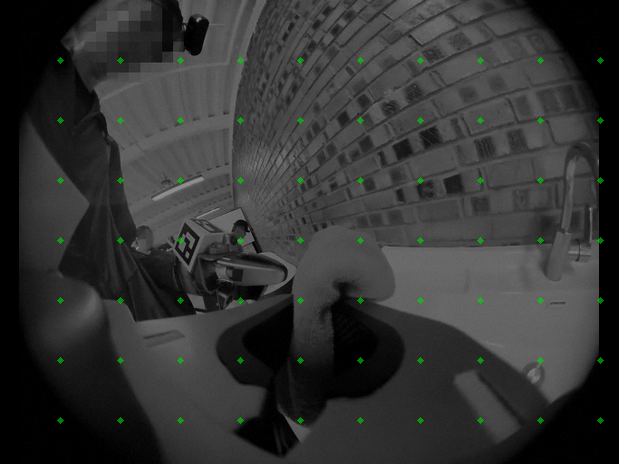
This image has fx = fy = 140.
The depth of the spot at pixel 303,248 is 109cm.
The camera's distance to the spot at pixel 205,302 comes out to 19cm.
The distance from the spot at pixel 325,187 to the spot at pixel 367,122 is 31cm.
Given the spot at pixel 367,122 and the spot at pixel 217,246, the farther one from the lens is the spot at pixel 367,122.
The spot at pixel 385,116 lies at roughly 29cm from the camera.
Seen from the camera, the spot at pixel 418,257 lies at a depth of 34cm.
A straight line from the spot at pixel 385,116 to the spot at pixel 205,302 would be 59cm long.
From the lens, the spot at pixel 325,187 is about 60cm away.
